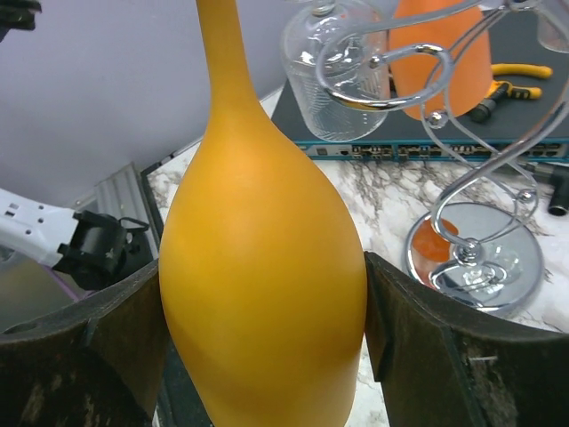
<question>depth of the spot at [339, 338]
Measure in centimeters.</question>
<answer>10.1 centimeters</answer>
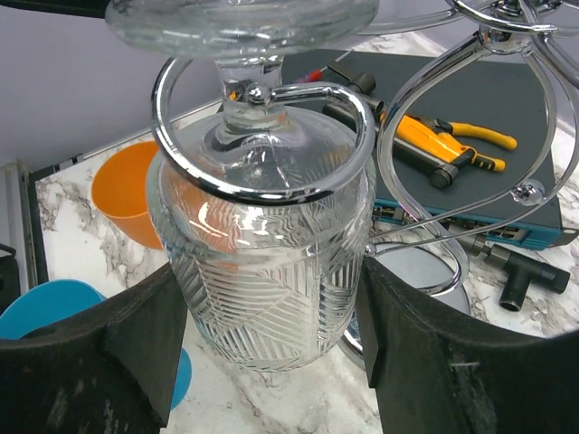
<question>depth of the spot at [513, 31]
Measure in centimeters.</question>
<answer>10.8 centimeters</answer>
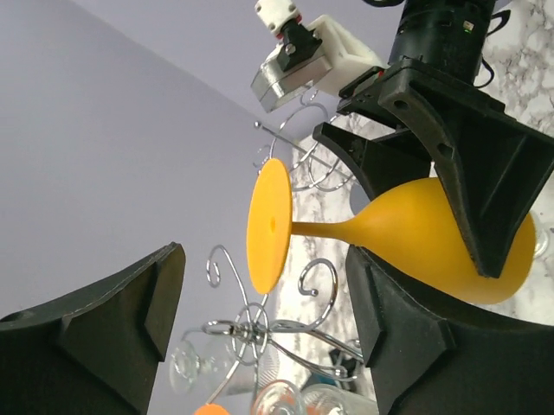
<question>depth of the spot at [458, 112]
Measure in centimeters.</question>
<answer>16.9 centimeters</answer>
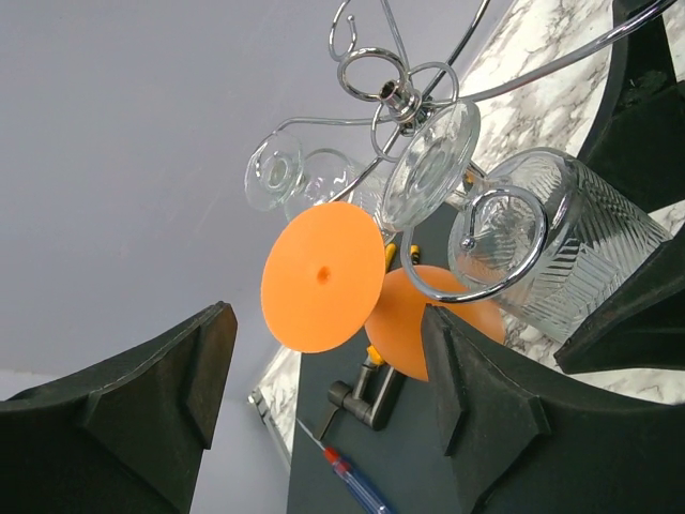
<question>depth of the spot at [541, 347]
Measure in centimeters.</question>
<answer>44.6 centimeters</answer>
